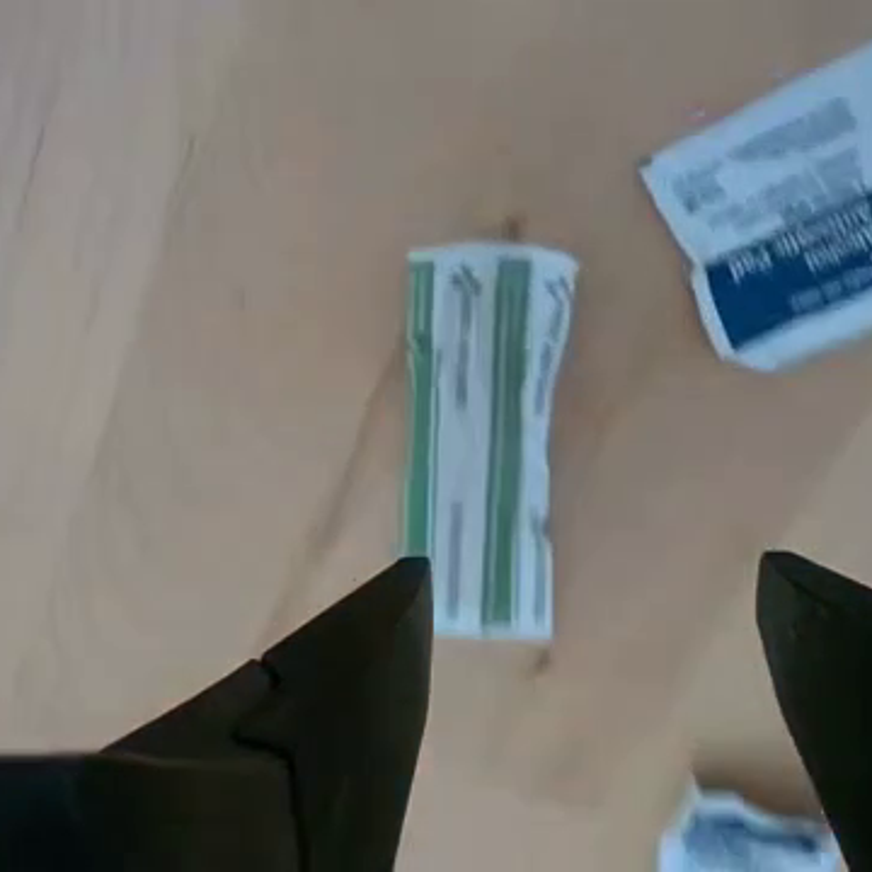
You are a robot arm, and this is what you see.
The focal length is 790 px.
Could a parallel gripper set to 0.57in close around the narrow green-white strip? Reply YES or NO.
NO
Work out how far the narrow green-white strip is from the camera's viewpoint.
6.5in
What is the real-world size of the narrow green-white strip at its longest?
3.5in
